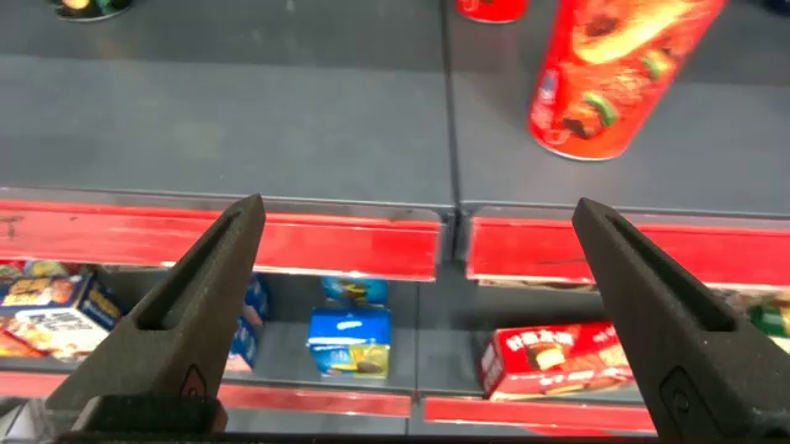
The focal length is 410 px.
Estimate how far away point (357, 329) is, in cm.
47.8
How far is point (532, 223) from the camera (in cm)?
22.5
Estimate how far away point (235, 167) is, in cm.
25.1
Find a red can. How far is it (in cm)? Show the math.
Position in the image: (612, 74)
Edges: (549, 50), (669, 85)
Size in pixels = sqrt((669 - 549)^2 + (85 - 50)^2) = 125 px
Actual size: about 6.5 cm
Distance from the camera = focal length * actual size / size in pixels = 410 * 6.5 / 125 = 21.3 cm
